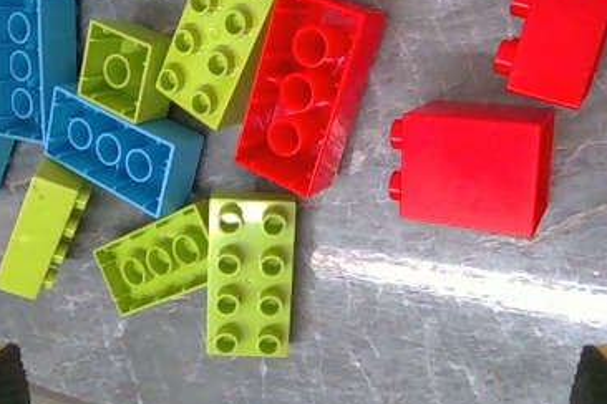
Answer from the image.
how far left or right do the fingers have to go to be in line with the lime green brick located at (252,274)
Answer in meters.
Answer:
left by 0.016m
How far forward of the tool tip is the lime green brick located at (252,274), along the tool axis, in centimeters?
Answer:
about 12.7cm
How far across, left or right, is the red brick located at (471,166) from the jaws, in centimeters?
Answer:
right by 4.8cm
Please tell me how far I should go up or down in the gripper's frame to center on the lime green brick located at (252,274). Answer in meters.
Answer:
down by 0.083m
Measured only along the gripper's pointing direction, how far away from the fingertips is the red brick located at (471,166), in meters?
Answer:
about 0.088m
